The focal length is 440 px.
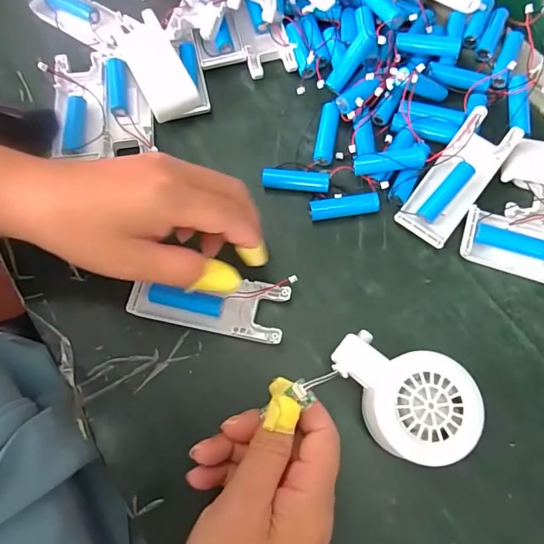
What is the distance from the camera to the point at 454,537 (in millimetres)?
264

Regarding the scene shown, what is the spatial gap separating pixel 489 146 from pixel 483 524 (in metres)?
0.247

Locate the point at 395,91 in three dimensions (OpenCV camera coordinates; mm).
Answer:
(94, -137, 323)

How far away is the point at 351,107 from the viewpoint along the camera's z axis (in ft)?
1.086

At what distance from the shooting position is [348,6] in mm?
359

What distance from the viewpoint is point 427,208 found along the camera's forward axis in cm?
31.1

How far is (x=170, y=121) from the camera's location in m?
0.352

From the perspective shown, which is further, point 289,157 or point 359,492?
point 289,157

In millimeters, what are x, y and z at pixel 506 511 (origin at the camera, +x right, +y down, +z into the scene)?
(141, 143, 266)

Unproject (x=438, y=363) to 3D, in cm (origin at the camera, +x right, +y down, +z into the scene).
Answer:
(9.3, 5.1, 24.4)

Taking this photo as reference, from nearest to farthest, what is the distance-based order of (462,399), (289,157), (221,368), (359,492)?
(462,399) → (359,492) → (221,368) → (289,157)

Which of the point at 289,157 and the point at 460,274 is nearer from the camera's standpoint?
the point at 460,274

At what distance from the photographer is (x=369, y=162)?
0.308 m

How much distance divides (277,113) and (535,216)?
8.30 inches

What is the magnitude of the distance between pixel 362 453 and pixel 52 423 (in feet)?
0.640

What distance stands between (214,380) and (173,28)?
274 millimetres

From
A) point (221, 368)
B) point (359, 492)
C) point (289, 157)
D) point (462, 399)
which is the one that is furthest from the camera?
point (289, 157)

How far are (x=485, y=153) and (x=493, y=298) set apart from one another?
10.5cm

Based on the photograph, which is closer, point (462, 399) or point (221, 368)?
point (462, 399)

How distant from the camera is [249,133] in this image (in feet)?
1.135

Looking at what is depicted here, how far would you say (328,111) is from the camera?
336 mm

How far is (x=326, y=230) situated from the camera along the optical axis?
1.057 ft

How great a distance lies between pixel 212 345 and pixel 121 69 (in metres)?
0.243
